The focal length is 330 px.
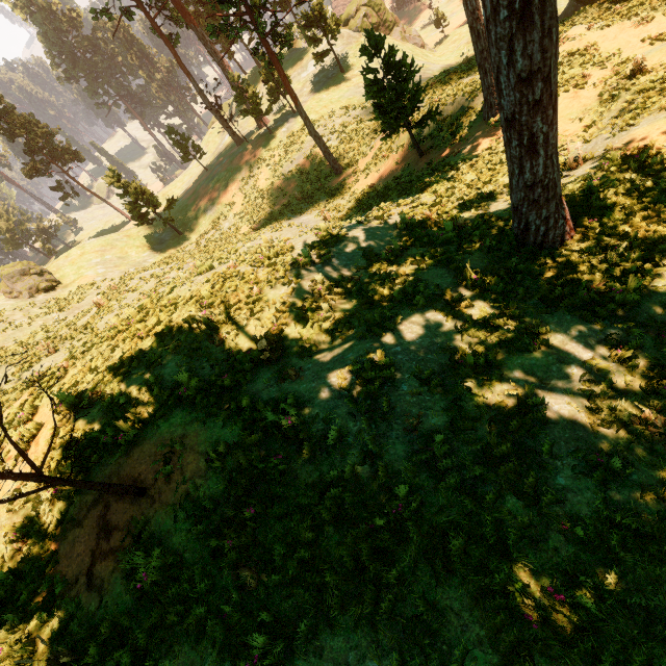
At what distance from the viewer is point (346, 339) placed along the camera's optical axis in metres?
7.57

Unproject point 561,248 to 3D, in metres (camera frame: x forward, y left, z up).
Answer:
(8.05, -5.52, 2.05)

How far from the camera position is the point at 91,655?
5117mm

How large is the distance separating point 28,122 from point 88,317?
50.3 metres

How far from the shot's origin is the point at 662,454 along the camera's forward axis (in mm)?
4941

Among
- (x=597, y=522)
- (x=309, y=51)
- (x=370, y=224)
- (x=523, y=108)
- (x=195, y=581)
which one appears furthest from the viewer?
(x=309, y=51)

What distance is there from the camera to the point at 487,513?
464cm

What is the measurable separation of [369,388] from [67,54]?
343ft

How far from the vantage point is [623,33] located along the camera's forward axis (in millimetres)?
13797

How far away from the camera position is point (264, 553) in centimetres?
507

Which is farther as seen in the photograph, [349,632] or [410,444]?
[410,444]

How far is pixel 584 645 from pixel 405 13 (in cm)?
9563

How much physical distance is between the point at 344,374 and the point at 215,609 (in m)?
4.09

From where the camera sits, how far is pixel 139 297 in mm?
22531

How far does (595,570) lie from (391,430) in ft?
9.99

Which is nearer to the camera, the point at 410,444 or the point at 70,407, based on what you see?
the point at 410,444

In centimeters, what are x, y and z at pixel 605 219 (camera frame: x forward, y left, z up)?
(800, -653, 274)

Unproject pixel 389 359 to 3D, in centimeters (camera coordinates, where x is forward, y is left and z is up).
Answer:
(640, -109, -51)

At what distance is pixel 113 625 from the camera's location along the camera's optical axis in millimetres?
5207

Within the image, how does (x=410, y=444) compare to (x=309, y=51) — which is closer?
(x=410, y=444)

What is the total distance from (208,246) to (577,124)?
29.3 metres

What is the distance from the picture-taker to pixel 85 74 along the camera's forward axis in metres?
73.1

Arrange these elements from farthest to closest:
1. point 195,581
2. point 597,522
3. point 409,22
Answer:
point 409,22
point 195,581
point 597,522
